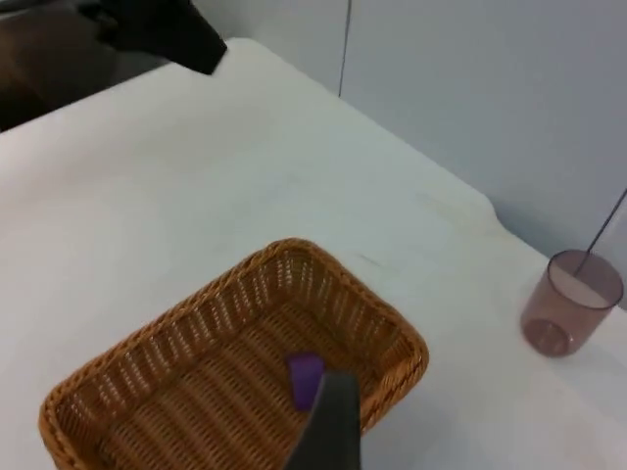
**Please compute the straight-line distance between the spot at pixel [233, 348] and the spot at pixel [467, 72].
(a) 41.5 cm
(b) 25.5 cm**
(a)

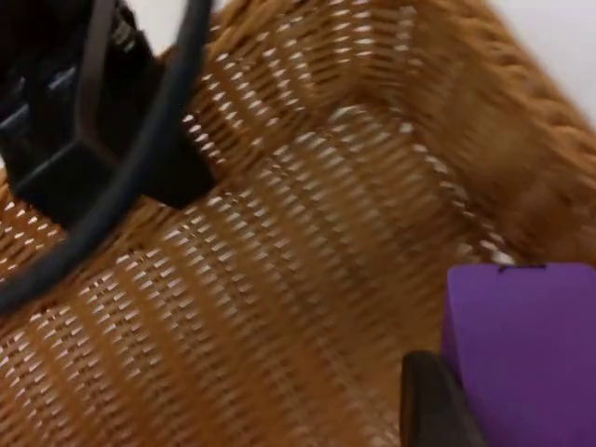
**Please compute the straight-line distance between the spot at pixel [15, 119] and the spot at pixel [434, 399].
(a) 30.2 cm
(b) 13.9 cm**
(b)

